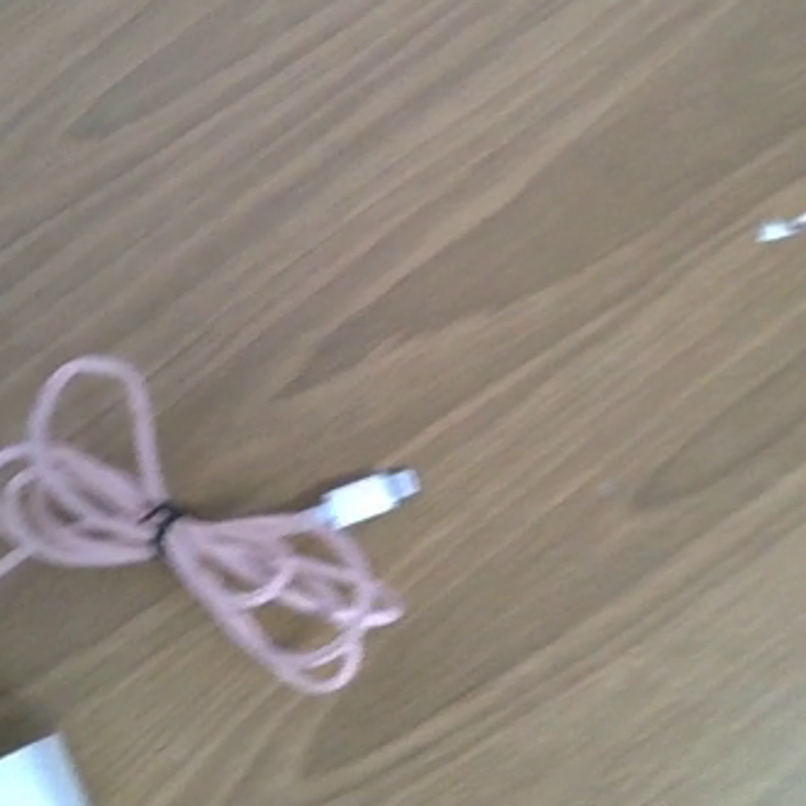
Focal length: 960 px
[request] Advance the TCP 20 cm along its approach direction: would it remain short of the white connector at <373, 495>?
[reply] No
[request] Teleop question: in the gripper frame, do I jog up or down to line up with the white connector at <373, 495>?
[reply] Down
